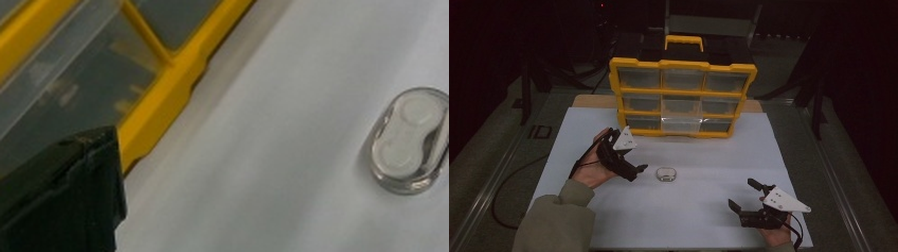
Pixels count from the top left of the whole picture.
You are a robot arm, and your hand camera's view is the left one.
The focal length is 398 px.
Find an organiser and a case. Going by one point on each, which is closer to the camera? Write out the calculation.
Organiser: pixel (168, 81), depth ≈ 27.0 cm
Case: pixel (416, 138), depth ≈ 22.2 cm
Comparison: 22.2 < 27.0
Closer: case
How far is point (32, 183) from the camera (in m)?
0.064
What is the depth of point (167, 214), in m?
0.250
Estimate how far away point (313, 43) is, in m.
0.292
